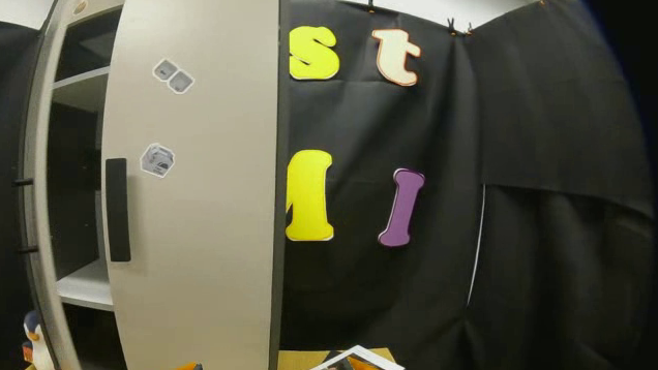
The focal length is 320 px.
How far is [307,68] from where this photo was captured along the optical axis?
96.0 centimetres

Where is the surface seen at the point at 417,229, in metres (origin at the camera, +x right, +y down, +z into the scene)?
(0.305, 0.156, 1.028)

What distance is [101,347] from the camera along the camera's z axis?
44.8cm

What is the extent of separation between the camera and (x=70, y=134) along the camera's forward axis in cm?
50.0

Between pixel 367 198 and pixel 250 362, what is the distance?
681 millimetres

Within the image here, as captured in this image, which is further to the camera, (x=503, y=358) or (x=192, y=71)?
(x=503, y=358)

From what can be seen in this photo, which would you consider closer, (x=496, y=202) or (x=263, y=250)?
(x=263, y=250)

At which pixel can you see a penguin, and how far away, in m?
[39, 348], 0.408 m

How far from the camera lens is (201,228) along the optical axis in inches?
15.59

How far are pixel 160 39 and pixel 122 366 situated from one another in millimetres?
677

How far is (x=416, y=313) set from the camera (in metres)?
1.029

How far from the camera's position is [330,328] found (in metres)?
0.976

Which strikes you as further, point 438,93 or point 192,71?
point 438,93

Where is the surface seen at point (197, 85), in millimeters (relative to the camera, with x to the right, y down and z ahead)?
(-168, -169, 386)

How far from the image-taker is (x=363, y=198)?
3.241ft

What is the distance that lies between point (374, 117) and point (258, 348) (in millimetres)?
828

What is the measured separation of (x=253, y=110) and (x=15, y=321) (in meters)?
1.006

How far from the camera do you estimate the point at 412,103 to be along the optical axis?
1.029 meters
